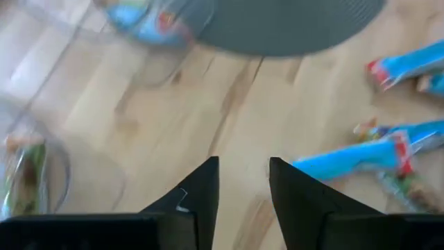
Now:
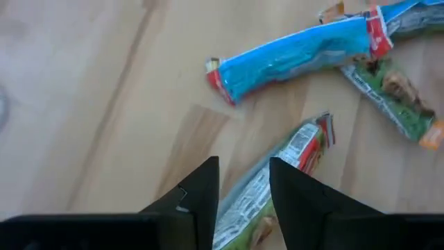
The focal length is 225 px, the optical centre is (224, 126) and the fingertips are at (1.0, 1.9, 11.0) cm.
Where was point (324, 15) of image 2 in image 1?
[359, 129]
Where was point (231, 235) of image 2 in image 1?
out of view
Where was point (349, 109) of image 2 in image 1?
[379, 204]
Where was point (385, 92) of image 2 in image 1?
[410, 197]
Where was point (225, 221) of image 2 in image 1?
out of view
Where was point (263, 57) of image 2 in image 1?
[320, 165]
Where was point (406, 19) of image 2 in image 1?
[427, 142]
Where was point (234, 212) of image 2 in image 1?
out of view
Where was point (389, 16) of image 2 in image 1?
[415, 139]
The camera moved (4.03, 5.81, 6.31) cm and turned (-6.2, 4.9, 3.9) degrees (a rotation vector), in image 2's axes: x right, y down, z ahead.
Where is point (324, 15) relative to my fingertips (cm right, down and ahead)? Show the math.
Match in image 1: (359, 129)
Lens distortion: small
Without the rotation = (359, 129) rotated by (6.2, -4.9, -3.9) degrees = (334, 97)
Shift in y = 97 - 15 = 82 px
Pixels from centre = 97 - 126 = -29 px
Depth = (focal length * move down - pixels from centre * move ahead) / shift = (225 * 5.81 - (-29) * 6.31) / 82 = (1307.25 - (-182.99)) / 82 = 1490.24 / 82 = 18.2 cm
Right of the camera ≈ 8.2 cm
Down from the camera ≈ -9.1 cm
From the fingertips = (right, down, depth) - fingertips = (8.2, -9.1, 18.2) - (1.0, 1.9, 11.0) = (7.2, -11.0, 7.2) cm
If I closed now, would that point be between the fingertips? no
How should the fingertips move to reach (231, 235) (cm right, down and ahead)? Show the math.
Match in image 1: out of view, so can't triangulate
Estimated depth ≈ 14.1 cm
Right of the camera = (x - centre x) * depth / focal length = (231 - 224) * 14.1 / 225 = 0.4 cm
Down from the camera = (y - centre y) * depth / focal length = (235 - 126) * 14.1 / 225 = 6.8 cm
From the fingertips = (right, down, depth) - fingertips = (0.4, 6.8, 14.1) - (1.0, 1.9, 11.0) = (-0.6, 4.9, 3.1) cm
If I closed now, would that point be between the fingertips? no
